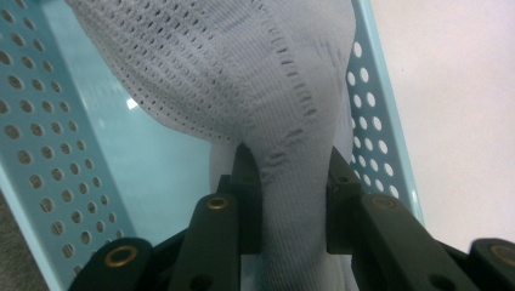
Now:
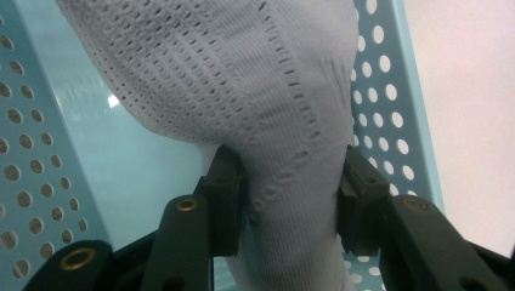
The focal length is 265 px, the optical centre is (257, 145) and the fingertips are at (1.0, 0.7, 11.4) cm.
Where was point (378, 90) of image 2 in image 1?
[361, 97]
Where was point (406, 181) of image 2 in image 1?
[389, 178]
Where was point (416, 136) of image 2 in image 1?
[391, 136]
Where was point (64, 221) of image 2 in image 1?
[98, 213]
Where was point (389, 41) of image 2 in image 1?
[365, 55]
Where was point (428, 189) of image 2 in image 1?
[404, 185]
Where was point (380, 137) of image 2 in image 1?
[366, 137]
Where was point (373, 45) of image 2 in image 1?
[354, 60]
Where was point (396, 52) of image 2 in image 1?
[372, 66]
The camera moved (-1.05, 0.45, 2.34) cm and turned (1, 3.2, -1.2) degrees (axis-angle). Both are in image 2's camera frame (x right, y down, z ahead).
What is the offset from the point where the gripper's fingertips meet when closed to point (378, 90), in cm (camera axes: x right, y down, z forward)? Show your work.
In image 1: (361, 97)
Lens distortion: small
Without the rotation = (361, 97) rotated by (-1, -3.2, 1.2) degrees = (345, 105)
Disparity in x = 345 - 378 = -33 px
Pixels from centre = 345 - 257 = 88 px
Depth = (focal length * move right - pixels from centre * move ahead) / disparity = (265 * (-1.05) - 88 * 2.34) / (-33) = (-278.25 - 205.92) / (-33) = -484.17 / (-33) = 14.7 cm
Right of the camera = (x - centre x) * depth / focal length = (378 - 257) * 14.7 / 265 = 6.7 cm
Down from the camera = (y - centre y) * depth / focal length = (90 - 145) * 14.7 / 265 = -3.1 cm
Offset = (right, down, depth) - fingertips = (6.7, -3.1, 14.7) - (1.0, 0.7, 11.4) = (5.7, -3.8, 3.3) cm
Between the fingers? no
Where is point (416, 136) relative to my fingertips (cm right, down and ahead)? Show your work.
In image 1: (391, 136)
Lens distortion: small
Without the rotation = (391, 136) rotated by (-1, -3.2, 1.2) degrees = (373, 143)
Disparity in x = 373 - 416 = -43 px
Pixels from centre = 373 - 257 = 116 px
Depth = (focal length * move right - pixels from centre * move ahead) / disparity = (265 * (-1.05) - 116 * 2.34) / (-43) = (-278.25 - 271.44) / (-43) = -549.69 / (-43) = 12.8 cm
Right of the camera = (x - centre x) * depth / focal length = (416 - 257) * 12.8 / 265 = 7.7 cm
Down from the camera = (y - centre y) * depth / focal length = (136 - 145) * 12.8 / 265 = -0.4 cm
Offset = (right, down, depth) - fingertips = (7.7, -0.4, 12.8) - (1.0, 0.7, 11.4) = (6.7, -1.1, 1.4) cm
Between the fingers? no
